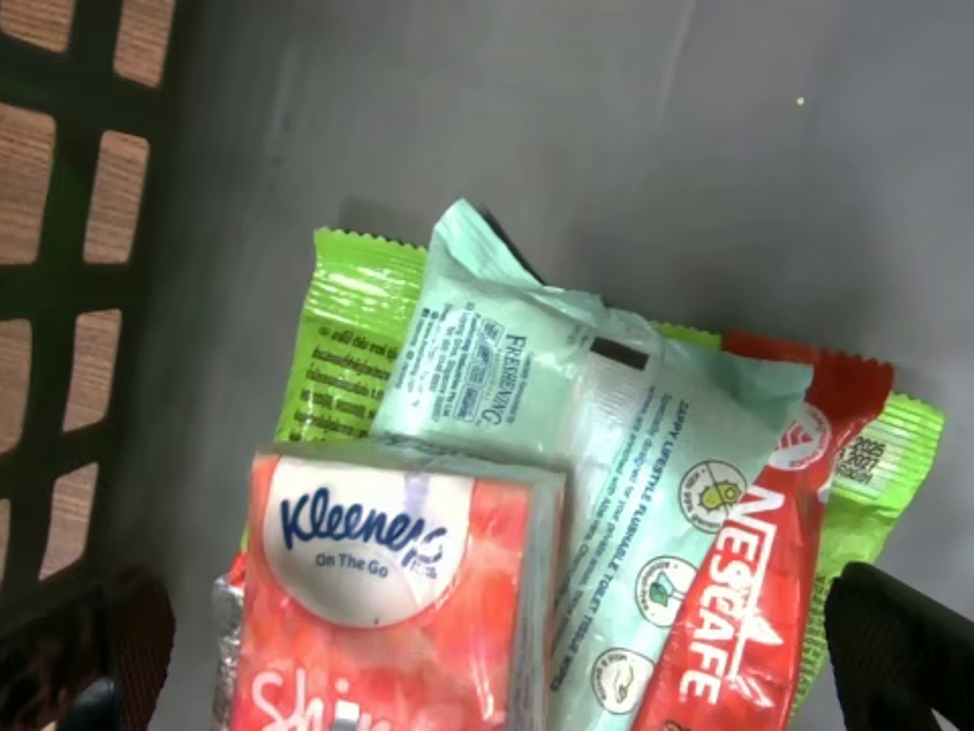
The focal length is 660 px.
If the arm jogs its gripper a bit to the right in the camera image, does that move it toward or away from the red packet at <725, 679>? Toward
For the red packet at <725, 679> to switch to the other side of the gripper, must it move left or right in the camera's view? Left
